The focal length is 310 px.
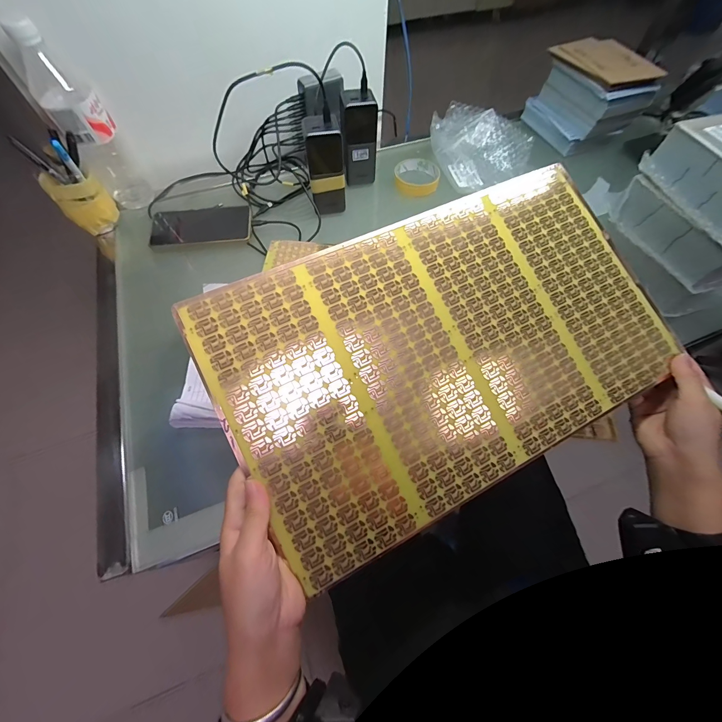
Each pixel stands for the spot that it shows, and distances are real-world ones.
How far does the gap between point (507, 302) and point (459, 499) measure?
0.208 meters

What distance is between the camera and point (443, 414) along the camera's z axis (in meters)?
0.305

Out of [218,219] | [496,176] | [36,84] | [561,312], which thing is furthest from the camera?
[218,219]

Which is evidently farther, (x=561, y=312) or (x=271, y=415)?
(x=561, y=312)

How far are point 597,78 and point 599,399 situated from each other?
1.901 ft

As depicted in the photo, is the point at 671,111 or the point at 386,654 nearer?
the point at 386,654

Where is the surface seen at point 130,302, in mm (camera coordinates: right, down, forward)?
(-353, -89, 474)

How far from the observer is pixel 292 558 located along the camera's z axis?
0.853 feet

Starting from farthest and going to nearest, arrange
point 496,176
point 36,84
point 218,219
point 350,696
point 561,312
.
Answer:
point 218,219, point 496,176, point 36,84, point 561,312, point 350,696

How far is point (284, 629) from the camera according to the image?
0.231m

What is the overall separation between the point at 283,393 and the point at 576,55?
0.781 meters

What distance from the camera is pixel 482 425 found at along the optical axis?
12.06 inches

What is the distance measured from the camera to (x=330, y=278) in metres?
0.308

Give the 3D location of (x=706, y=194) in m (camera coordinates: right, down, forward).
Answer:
(0.388, -0.187, 0.347)

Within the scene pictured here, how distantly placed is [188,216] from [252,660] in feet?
2.281

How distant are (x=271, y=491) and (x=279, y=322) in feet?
0.492

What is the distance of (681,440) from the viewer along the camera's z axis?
318 millimetres

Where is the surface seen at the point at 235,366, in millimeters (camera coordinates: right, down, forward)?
(-112, 5, 277)

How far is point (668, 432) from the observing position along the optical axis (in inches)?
12.94

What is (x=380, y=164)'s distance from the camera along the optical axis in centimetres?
67.0

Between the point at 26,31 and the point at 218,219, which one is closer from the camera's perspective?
the point at 26,31

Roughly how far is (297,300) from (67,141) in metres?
0.441

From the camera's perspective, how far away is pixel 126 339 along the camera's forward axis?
0.432 metres
